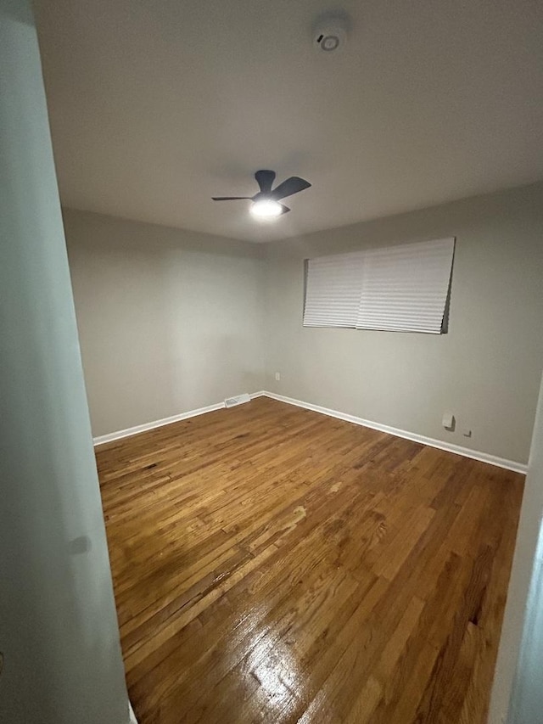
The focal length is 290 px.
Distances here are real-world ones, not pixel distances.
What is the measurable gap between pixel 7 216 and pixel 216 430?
3095 mm

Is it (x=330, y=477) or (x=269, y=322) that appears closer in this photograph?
(x=330, y=477)

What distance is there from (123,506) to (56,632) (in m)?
1.53

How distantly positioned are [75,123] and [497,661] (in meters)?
3.03

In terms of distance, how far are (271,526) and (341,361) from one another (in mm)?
2312

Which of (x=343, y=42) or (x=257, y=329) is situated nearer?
(x=343, y=42)

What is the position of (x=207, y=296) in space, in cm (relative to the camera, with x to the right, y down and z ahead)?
(-86, -88, 389)

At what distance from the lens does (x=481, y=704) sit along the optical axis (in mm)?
1073

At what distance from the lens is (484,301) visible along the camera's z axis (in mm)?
2611

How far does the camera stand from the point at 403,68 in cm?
118

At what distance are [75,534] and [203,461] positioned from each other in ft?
6.82

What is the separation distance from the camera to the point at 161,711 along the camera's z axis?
3.47 feet

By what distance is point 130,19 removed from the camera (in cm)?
100

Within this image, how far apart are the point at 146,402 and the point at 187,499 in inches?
64.2

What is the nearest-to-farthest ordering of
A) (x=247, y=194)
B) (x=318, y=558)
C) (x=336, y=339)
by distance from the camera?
(x=318, y=558) < (x=247, y=194) < (x=336, y=339)

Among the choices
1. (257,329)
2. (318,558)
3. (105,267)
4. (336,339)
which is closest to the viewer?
(318,558)

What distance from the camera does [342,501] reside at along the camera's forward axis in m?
2.20

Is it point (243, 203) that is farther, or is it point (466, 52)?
point (243, 203)

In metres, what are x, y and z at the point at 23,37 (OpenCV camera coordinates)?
(-0.51, -0.66, 0.59)

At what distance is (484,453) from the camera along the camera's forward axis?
2746 millimetres

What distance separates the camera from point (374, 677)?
1.15 metres

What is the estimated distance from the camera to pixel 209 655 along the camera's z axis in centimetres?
122

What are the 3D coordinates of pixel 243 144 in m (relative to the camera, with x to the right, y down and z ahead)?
(-0.17, -1.30, 1.72)
